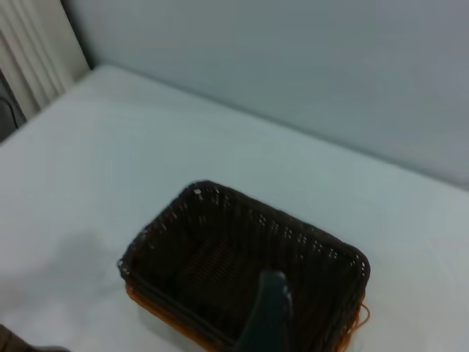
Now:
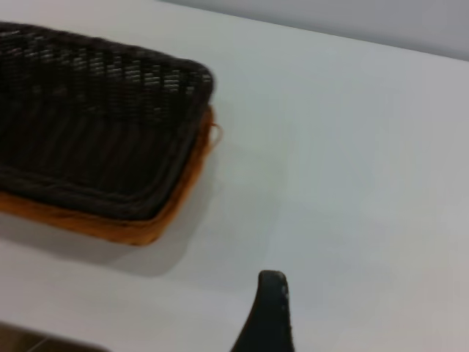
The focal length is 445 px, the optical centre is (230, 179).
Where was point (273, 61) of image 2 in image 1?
[431, 226]
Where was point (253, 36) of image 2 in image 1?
[415, 195]
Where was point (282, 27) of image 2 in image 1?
[446, 189]
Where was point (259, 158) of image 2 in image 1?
[402, 330]
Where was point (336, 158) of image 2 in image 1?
out of view
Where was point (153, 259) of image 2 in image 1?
out of view
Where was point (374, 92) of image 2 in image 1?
out of view
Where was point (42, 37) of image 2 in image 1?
[236, 201]
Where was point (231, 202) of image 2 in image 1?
out of view
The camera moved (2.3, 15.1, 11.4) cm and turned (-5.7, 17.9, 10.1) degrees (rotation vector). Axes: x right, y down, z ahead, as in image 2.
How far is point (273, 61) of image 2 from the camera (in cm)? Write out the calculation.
Match in image 1: (431, 226)
Lens distortion: small
Without the rotation = (431, 226) rotated by (5.7, -17.9, -10.1) degrees = (281, 158)
Shift in y = 158 − 61 = 97 px
Pixels from centre = 158 − 179 = -21 px
Depth = (focal length × move down − pixels from centre × move ahead) / shift = (445 × 15.1 − (-21) × 11.4) / 97 = (6719.5 − (-239.4)) / 97 = 6958.9 / 97 = 71.7 cm
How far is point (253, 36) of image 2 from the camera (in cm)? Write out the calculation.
Match in image 1: (415, 195)
Lens distortion: small
Without the rotation = (415, 195) rotated by (5.7, -17.9, -10.1) degrees = (264, 132)
Shift in y = 132 − 36 = 96 px
Pixels from centre = 132 − 179 = -47 px
Depth = (focal length × move down − pixels from centre × move ahead) / shift = (445 × 15.1 − (-47) × 11.4) / 96 = (6719.5 − (-535.8)) / 96 = 7255.3 / 96 = 75.6 cm
